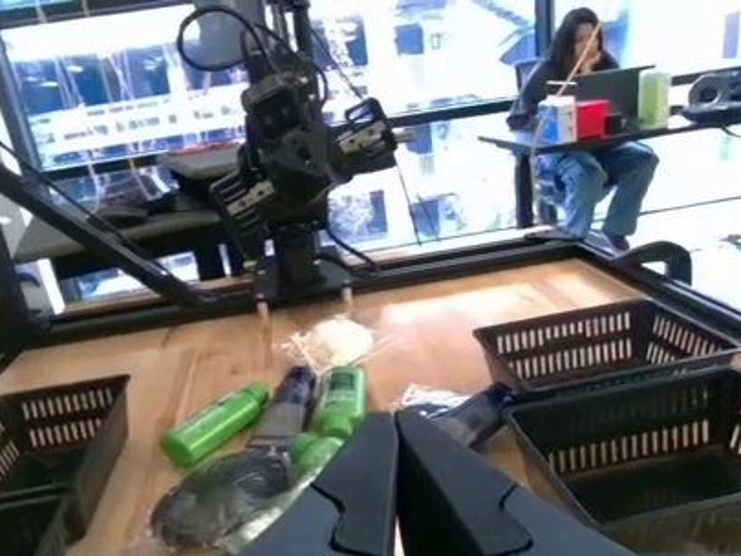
how far to strafe and how far to raise or lower to aim at the green bottle at (193, 439)
left by 0.124 m; down by 0.177 m
would 0.14 m of forward travel leave the gripper short of the green bottle at (193, 439)
True or false?
true
